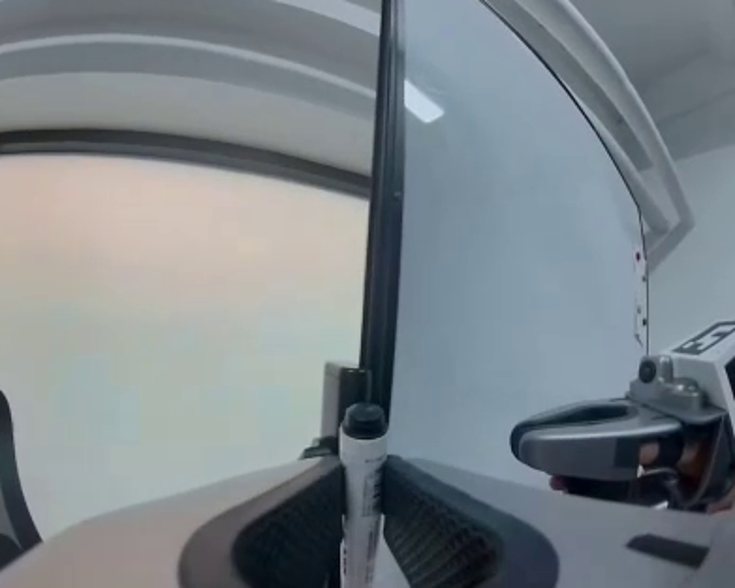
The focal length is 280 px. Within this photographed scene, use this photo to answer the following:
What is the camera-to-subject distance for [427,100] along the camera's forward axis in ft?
0.749

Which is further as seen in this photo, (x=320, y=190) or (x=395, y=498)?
(x=320, y=190)

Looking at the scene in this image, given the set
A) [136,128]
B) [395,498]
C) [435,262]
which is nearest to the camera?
[395,498]

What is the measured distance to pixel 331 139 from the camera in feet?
2.862

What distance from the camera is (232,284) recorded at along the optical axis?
0.890 meters

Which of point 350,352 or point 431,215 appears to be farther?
point 350,352

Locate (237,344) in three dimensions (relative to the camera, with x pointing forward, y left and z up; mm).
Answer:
(878, 432, -165)

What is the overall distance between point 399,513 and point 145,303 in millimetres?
991

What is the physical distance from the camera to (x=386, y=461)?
9.5 cm

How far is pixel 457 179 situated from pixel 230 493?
26.3 centimetres

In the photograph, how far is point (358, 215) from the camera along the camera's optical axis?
1.124 meters

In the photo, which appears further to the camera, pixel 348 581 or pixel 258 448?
pixel 258 448

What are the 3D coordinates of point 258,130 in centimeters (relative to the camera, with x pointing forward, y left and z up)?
(81.0, 33.9, 52.7)

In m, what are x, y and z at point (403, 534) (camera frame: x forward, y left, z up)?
(0.079, -0.013, -0.084)

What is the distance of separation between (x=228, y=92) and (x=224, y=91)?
0.012m

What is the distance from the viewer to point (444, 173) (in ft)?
0.753

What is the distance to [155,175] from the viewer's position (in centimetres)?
80.0

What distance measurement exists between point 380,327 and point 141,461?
105.0 centimetres

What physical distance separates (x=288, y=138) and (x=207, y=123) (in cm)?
26.0

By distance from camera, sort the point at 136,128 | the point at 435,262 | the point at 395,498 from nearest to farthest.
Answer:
the point at 395,498 → the point at 435,262 → the point at 136,128

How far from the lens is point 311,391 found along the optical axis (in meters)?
0.970

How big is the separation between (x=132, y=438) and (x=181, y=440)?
6.61 inches

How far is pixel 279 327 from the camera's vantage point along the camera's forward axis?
0.945 meters
